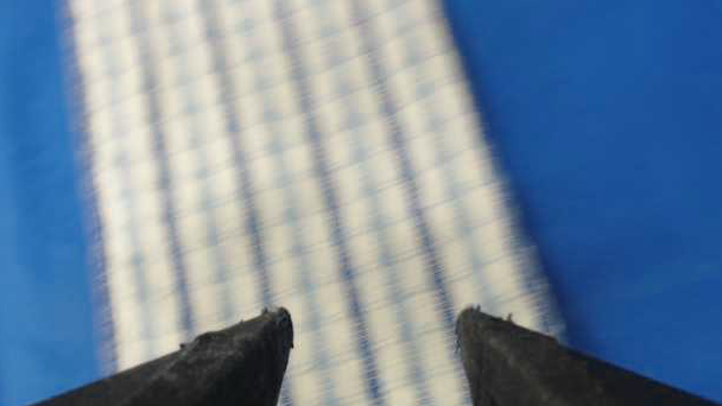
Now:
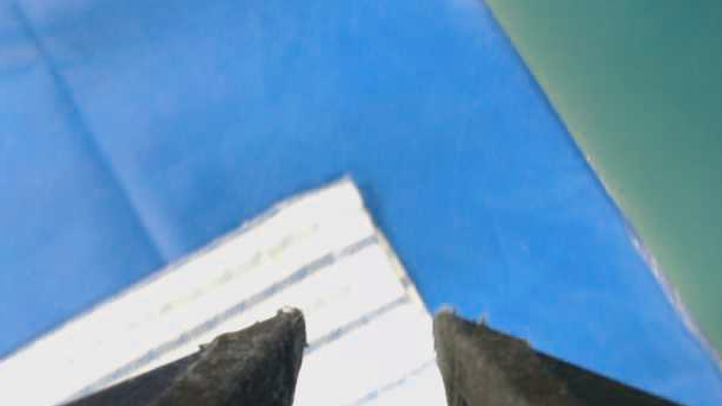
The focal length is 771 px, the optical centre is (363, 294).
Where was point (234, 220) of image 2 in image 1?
out of view
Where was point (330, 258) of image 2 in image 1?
out of view
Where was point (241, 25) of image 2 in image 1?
out of view
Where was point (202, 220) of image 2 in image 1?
out of view
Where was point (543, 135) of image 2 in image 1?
out of view
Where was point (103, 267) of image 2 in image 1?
out of view
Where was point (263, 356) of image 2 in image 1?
on the gripper
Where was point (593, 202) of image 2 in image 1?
out of view
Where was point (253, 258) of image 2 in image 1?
out of view
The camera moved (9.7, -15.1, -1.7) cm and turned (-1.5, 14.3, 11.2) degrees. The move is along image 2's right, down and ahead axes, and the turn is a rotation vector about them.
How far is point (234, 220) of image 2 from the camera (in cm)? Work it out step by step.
Same point in image 1: out of view, so can't triangulate
Depth: about 30.5 cm
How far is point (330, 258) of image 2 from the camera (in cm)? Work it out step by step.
Same point in image 1: out of view, so can't triangulate
Depth: about 30.1 cm
